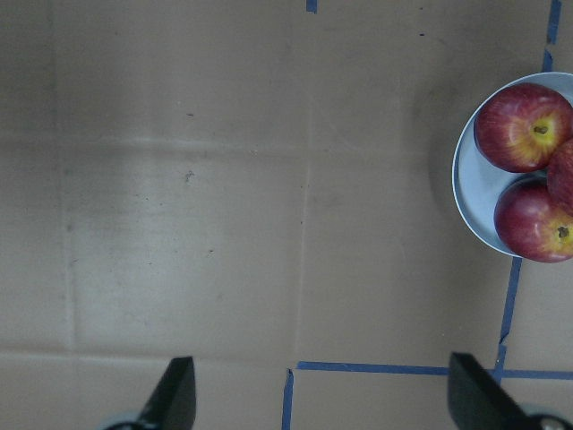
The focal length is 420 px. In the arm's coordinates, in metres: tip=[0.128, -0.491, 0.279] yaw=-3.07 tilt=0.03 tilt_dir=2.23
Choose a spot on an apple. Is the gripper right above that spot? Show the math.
Apple: pixel (522, 124)
Where the gripper would land: (298, 239)
Offset right in the image ≈ 0.186 m
Offset up in the image ≈ 0.105 m
Image right, in the arm's axes = (cos(yaw), sin(yaw)) = (cos(-3.07), sin(-3.07)) = (-0.997, -0.072)
Image up, in the arm's axes = (-sin(yaw), cos(yaw)) = (0.072, -0.997)
Move = offset right * image right + offset up * image up = 0.186 * (-0.997, -0.072) + 0.105 * (0.072, -0.997) = (-0.178, -0.118) m
Target = tip + move = (0.128, -0.491) + (-0.178, -0.118) = (-0.050, -0.609) m
Distance to move = sqrt((-0.178)^2 + (-0.118)^2) = 0.214 m
Lined up (within 0.02 m)? 0.214 >= 0.02, so no
